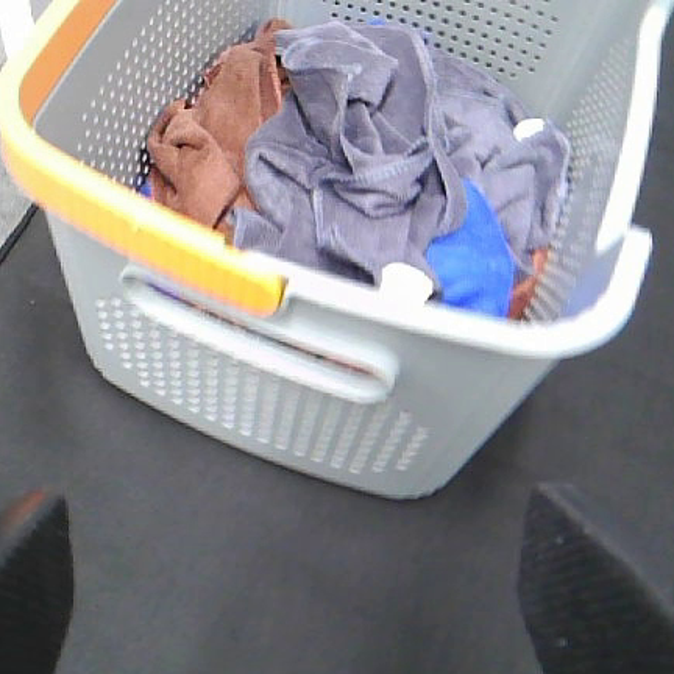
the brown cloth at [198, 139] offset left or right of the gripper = 50 millimetres left
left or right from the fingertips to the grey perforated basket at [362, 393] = right
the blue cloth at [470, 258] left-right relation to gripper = right
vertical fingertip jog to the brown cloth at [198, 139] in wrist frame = 23 millimetres up
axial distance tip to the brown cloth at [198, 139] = 358 millimetres
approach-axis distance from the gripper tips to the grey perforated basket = 187 millimetres
